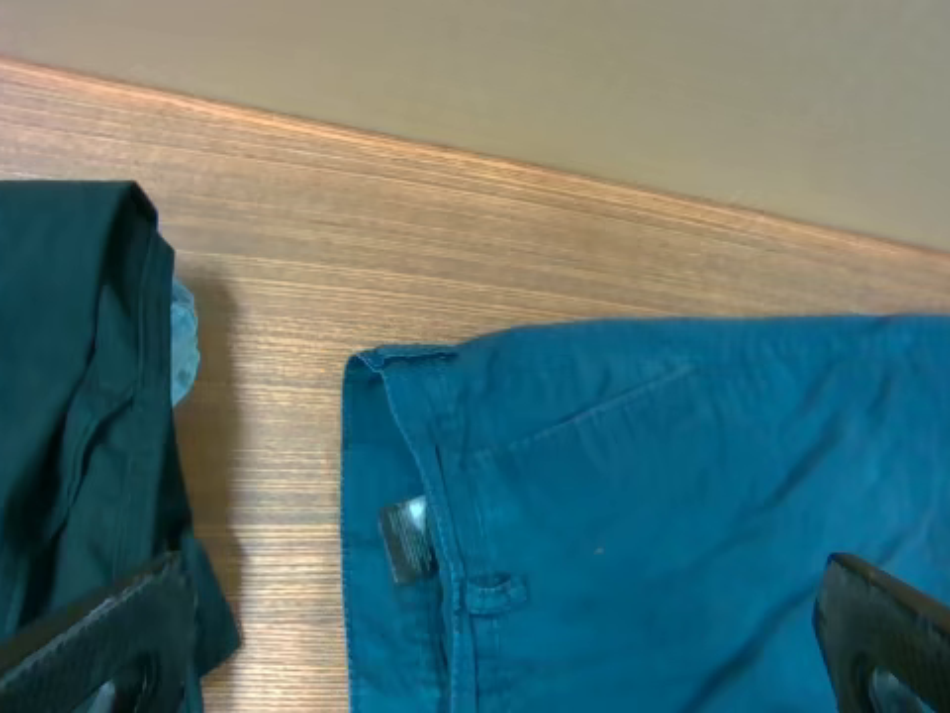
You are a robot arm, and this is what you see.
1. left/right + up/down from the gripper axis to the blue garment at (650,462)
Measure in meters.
The sideways and vertical offset from the gripper's axis to the blue garment at (650,462) is 0.074 meters right and 0.129 meters down.
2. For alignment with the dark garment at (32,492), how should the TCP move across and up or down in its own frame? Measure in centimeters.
The alignment correction needed for the dark garment at (32,492) in the gripper frame is 16.4 centimeters left and 6.6 centimeters down.
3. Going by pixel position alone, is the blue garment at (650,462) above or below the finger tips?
In the image, the blue garment at (650,462) is above the finger tips.
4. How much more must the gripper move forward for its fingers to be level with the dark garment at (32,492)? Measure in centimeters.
The fingertips would draw even with the dark garment at (32,492) after a forward move of 10.5 centimeters.
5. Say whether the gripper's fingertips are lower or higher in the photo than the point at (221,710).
The gripper's fingertips are higher in the photo.
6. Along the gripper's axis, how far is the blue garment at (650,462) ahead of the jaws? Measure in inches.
In the pointing direction, the distance still to close between the jaws and the blue garment at (650,462) is 8.4 inches.
